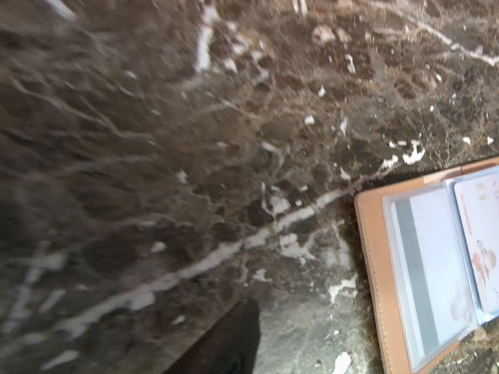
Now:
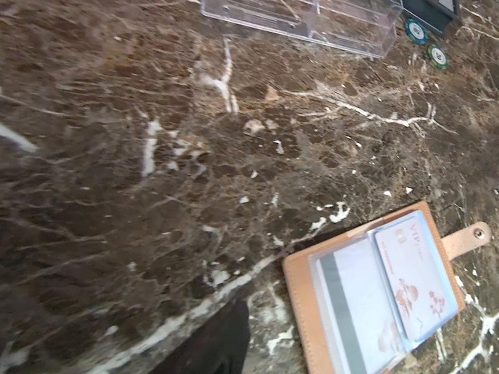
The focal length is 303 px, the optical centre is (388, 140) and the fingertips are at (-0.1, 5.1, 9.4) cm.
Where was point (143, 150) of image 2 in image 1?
[197, 40]
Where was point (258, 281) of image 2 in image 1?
[321, 217]
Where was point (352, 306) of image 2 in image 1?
[426, 263]
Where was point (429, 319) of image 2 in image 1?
out of view
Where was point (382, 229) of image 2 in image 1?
[461, 180]
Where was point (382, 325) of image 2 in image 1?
[456, 290]
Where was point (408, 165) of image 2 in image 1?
[491, 112]
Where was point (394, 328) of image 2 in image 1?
[468, 296]
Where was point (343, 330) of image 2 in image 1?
[416, 288]
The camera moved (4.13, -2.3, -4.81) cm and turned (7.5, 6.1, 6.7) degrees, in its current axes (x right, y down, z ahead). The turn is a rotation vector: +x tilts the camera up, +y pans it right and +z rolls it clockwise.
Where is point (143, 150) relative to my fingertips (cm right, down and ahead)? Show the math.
Match in image 1: (197, 40)
Lens distortion: small, but non-square pixels can throw off triangulation
Depth ≈ 20.7 cm
Right of the camera = (x - centre x) · depth / focal length = (143 - 388) · 20.7 / 303 = -16.7 cm
Down from the camera = (y - centre y) · depth / focal length = (150 - 140) · 20.7 / 303 = 0.7 cm
From the fingertips = (right, down, depth) - fingertips = (-16.7, 0.7, 20.7) - (-0.1, 5.1, 9.4) = (-16.6, -4.4, 11.3) cm
Between the fingers? no
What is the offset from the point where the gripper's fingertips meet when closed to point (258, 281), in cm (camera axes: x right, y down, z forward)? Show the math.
Match in image 1: (321, 217)
Lens distortion: small
Corrected for the turn = (321, 217) rotated by (-7.5, -6.1, -6.7) degrees = (295, 274)
Parallax in x = 295 - 258 = 37 px
Pixels from centre = 295 - 388 = -93 px
Depth = (focal length · move right - pixels from centre · move ahead) / parallax = (303 · 4.13 - (-93) · (-4.81)) / 37 = (1251.39 - 447.33) / 37 = 804.06 / 37 = 21.7 cm
Right of the camera ≈ -9.3 cm
Down from the camera ≈ 9.5 cm
From the fingertips = (right, down, depth) - fingertips = (-9.3, 9.5, 21.7) - (-0.1, 5.1, 9.4) = (-9.2, 4.4, 12.3) cm
Between the fingers? no
